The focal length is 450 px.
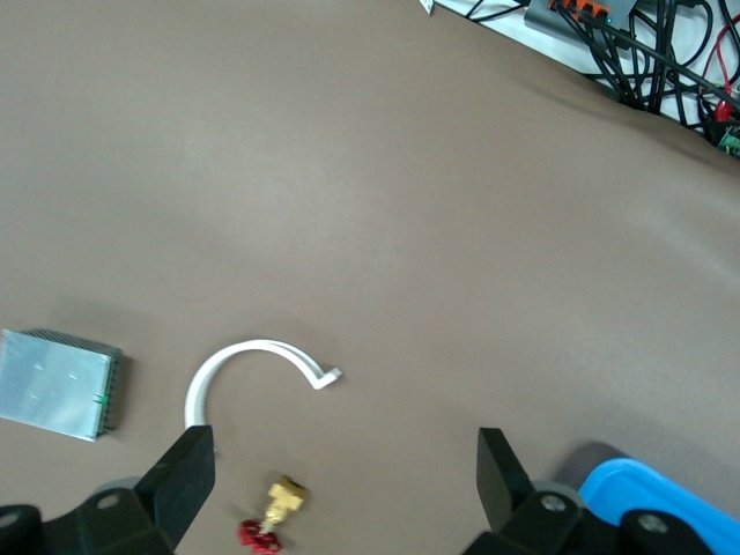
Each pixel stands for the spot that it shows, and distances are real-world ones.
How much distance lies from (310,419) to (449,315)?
0.19m

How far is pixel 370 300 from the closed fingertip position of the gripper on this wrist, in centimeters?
33.0

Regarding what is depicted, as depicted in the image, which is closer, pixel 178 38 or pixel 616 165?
pixel 616 165

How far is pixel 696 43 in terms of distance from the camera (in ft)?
1.49

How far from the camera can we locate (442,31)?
48.1 centimetres

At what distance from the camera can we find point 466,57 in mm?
478

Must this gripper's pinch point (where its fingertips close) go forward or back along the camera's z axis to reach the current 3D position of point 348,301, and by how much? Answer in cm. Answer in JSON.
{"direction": "forward", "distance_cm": 33.0}

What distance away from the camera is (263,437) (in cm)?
50.6

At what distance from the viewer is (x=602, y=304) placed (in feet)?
1.53

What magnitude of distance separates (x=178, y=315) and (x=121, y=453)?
18.0cm

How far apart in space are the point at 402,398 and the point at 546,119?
0.33 meters

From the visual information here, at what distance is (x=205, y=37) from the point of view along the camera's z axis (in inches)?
20.03

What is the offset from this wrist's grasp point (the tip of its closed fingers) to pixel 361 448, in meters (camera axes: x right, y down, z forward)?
(-0.003, 0.121, 0.330)

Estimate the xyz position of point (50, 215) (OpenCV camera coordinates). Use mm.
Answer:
(-387, -80, 532)

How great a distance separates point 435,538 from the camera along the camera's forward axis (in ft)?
1.59

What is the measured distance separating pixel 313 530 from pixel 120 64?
1.907 ft

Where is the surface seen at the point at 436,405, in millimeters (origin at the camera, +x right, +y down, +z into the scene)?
(68, 133, 485)

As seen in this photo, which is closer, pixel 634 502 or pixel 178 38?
pixel 634 502

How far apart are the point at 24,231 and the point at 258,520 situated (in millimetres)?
442

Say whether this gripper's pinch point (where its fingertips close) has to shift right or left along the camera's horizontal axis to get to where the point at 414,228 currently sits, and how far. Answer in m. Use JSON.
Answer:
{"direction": "right", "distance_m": 0.054}

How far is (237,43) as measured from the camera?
50.5 cm

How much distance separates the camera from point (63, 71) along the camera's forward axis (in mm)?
528

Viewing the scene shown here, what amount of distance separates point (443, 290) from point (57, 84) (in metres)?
0.52

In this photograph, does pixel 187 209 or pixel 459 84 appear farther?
pixel 187 209

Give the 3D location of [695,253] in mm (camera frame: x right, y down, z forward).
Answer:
(330, -29, 455)
